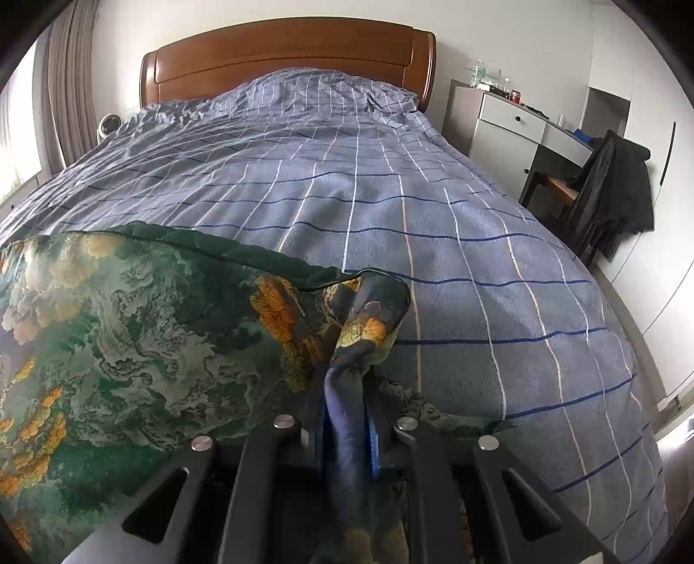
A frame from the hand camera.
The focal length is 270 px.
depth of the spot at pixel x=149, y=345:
85 mm
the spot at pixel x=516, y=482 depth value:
47 mm
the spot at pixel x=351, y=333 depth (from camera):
110 mm
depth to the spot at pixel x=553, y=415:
107 mm
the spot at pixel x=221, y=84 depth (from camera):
972 mm
